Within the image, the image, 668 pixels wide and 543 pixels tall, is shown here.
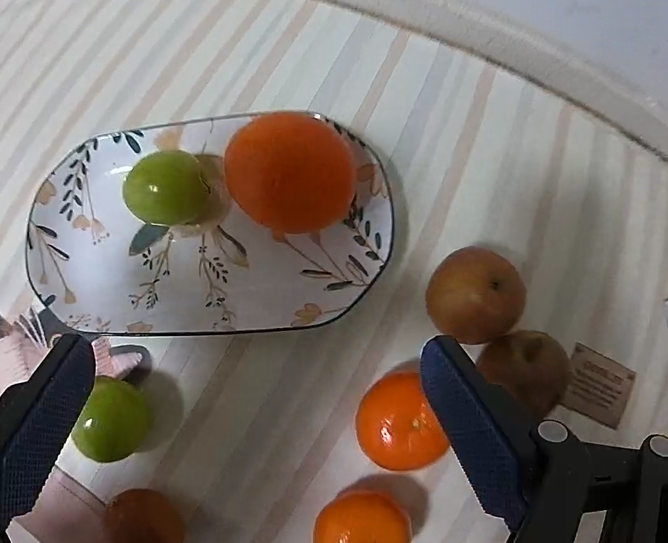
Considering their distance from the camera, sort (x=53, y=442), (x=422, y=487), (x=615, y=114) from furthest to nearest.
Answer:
1. (x=615, y=114)
2. (x=422, y=487)
3. (x=53, y=442)

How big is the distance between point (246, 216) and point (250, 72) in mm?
139

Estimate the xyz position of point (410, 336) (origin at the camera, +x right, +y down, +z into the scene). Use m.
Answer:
(0.055, 0.047, 0.308)

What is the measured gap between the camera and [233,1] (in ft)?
1.217

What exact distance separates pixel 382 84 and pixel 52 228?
30.2 centimetres

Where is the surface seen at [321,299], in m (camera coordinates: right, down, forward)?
(-0.008, 0.019, 0.295)

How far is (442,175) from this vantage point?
1.097 feet

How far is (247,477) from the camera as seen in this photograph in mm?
283

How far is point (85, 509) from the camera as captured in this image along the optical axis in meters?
0.269

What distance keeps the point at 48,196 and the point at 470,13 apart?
39.1cm

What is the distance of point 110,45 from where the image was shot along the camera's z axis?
359mm

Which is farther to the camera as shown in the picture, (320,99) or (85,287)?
(320,99)

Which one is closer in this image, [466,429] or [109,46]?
[466,429]

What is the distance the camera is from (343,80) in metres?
0.352

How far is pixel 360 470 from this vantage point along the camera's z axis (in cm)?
28.7

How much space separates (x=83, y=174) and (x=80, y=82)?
12.1 centimetres

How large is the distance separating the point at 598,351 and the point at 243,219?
303mm

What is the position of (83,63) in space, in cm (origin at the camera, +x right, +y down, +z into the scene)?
(-24.8, -20.8, 35.4)

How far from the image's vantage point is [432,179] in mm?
333

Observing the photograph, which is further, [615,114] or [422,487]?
[615,114]

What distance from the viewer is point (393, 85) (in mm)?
351

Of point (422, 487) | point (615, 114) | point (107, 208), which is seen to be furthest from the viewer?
point (615, 114)

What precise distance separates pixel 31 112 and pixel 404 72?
0.366 metres
